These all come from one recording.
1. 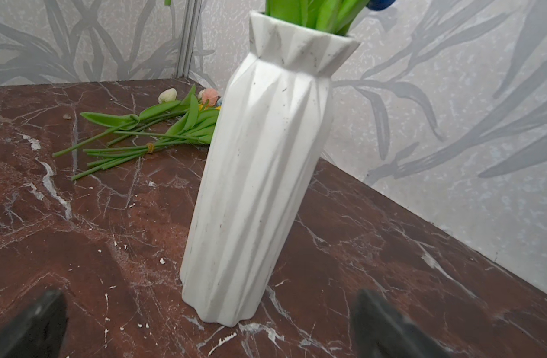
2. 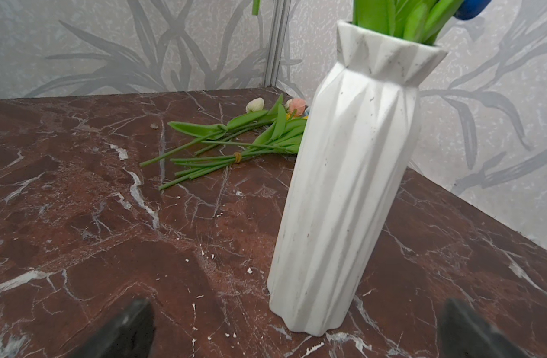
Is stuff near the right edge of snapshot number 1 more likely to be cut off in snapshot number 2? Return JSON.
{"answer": "yes"}

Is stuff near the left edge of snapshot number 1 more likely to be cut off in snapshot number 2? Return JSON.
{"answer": "no"}

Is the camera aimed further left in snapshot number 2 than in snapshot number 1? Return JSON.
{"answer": "yes"}

